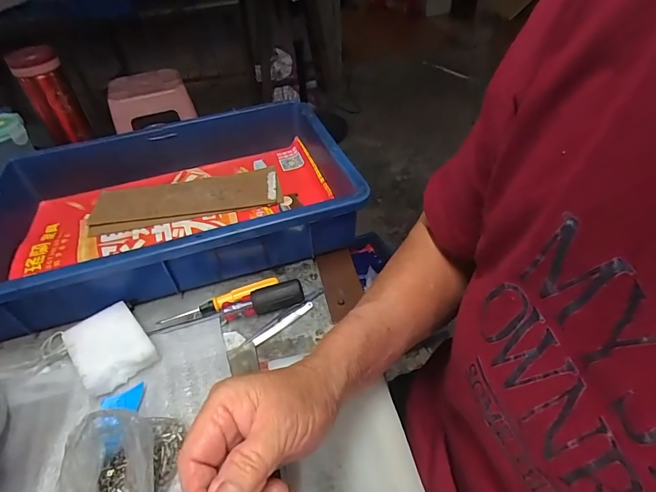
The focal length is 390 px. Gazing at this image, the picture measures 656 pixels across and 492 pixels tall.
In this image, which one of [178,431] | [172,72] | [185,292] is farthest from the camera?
[172,72]

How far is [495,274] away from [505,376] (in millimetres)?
53

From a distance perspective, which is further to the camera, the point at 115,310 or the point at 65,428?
the point at 115,310

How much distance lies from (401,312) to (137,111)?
147.4cm

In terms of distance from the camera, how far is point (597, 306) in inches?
6.57

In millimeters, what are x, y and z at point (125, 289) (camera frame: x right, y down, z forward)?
(-202, 43, 378)

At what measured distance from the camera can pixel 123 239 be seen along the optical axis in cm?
47.4

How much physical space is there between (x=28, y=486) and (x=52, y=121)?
0.497 m

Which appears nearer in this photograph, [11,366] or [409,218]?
[11,366]

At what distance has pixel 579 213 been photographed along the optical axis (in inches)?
6.58

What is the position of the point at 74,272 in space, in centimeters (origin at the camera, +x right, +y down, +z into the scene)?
(-22.8, 2.4, 33.9)

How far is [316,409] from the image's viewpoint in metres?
0.218

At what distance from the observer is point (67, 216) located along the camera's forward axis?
0.532m

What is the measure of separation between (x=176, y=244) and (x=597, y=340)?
1.042 ft

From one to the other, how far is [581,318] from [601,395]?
3.1 cm

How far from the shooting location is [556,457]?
179mm

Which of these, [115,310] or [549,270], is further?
[115,310]

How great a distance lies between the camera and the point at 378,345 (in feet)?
0.908

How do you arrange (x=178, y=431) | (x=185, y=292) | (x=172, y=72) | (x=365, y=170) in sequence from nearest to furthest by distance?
1. (x=178, y=431)
2. (x=185, y=292)
3. (x=172, y=72)
4. (x=365, y=170)

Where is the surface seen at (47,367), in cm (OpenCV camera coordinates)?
(-26.4, 11.4, 35.2)

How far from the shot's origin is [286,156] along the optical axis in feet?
1.980

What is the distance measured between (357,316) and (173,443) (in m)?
0.166

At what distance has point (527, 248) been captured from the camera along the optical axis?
7.64 inches
